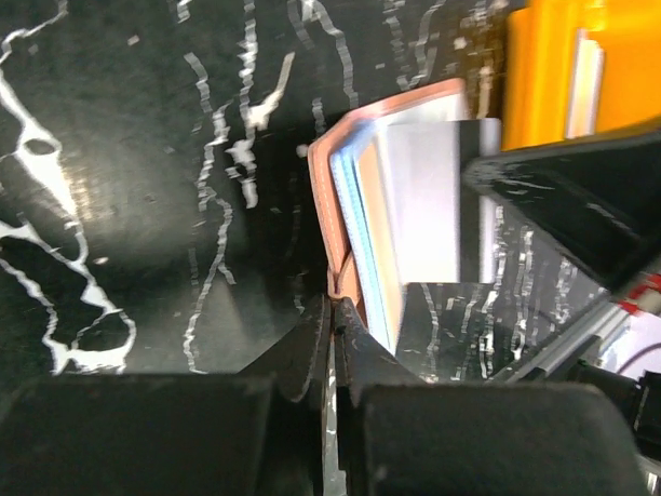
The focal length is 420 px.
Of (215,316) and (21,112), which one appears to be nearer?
(21,112)

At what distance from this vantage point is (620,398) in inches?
17.48

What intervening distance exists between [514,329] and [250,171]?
305 mm

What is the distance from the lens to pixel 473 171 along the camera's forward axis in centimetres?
20.2

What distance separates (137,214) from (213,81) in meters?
0.055

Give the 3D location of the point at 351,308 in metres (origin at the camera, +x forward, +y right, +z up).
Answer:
(0.128, 0.006, -0.018)

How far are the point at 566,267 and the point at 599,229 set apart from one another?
299mm

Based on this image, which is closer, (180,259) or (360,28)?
(180,259)

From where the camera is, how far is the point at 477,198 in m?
0.207

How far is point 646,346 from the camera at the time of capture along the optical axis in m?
0.704

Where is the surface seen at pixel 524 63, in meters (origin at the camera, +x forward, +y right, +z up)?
(0.263, 0.122, 0.117)

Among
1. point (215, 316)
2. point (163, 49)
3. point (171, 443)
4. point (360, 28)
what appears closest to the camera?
point (171, 443)

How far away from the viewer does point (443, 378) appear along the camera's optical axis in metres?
0.302

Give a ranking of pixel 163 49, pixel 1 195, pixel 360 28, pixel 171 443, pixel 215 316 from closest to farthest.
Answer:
1. pixel 171 443
2. pixel 1 195
3. pixel 163 49
4. pixel 215 316
5. pixel 360 28

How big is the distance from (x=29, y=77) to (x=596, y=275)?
0.216 metres

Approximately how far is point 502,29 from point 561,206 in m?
0.162

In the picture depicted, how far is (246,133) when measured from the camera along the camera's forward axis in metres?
0.165

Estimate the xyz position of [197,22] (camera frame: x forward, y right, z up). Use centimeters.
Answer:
(14.5, -4.6, 7.8)

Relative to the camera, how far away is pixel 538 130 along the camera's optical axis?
0.263 meters

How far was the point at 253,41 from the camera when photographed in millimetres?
161

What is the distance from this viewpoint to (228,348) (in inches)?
6.87

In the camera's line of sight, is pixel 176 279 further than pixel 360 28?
No

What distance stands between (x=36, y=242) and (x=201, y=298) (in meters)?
0.058
